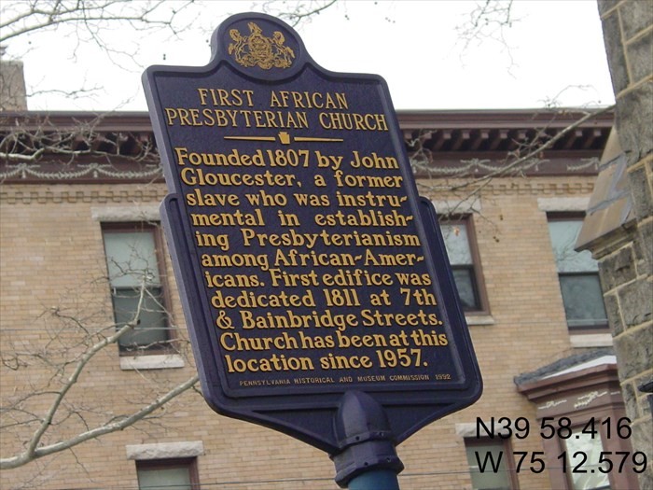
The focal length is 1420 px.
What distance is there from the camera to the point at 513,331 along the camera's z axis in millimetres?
25938

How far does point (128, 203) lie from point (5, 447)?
4800mm

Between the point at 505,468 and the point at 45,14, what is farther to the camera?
the point at 505,468

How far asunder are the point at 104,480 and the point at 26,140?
6057mm

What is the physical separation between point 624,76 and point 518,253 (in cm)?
1565

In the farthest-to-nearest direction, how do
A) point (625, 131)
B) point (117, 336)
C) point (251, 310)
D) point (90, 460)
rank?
point (90, 460), point (117, 336), point (625, 131), point (251, 310)

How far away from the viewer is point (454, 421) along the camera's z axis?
2488cm

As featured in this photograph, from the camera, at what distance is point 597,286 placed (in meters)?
26.9

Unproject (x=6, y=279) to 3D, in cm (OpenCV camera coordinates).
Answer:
(-513, 55, 2283)

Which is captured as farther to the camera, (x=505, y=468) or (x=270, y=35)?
(x=505, y=468)

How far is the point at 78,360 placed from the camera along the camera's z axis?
21.3 m

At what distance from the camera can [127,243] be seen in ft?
79.2

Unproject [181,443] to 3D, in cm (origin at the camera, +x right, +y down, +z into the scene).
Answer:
(-235, 322, 2303)

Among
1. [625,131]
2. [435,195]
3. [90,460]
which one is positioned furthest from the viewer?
[435,195]

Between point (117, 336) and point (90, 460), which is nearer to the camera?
point (117, 336)

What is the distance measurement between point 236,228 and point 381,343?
0.94 meters

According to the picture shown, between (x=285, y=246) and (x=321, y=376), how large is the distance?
0.73 m

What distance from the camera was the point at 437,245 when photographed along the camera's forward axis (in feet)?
25.2

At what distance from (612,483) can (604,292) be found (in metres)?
13.1

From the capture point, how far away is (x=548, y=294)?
26422 mm

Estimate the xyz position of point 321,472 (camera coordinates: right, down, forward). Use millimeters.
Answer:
(-85, 3789, 23672)

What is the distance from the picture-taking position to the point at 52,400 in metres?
22.6

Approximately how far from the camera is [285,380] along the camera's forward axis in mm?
6852
